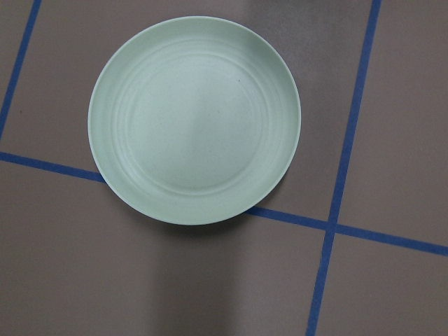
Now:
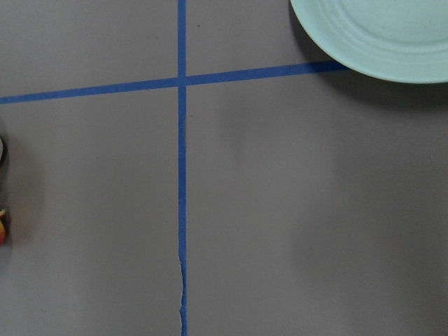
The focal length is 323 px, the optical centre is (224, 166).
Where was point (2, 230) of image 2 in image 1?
out of view
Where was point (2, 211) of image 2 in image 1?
out of view
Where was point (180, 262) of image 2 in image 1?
out of view
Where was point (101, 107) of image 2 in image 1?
out of view
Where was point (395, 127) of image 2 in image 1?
[139, 222]
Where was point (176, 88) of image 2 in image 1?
out of view
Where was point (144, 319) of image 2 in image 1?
out of view
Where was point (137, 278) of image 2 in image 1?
out of view
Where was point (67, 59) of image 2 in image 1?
out of view
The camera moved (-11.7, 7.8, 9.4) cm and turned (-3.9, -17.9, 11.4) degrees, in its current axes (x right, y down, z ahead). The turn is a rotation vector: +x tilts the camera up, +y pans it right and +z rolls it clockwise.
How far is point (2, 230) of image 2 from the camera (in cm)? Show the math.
In image 1: out of view, so can't triangulate
Depth by eye ≈ 45.5 cm
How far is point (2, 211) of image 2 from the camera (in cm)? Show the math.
In image 1: out of view, so can't triangulate
Depth by eye ≈ 47.2 cm
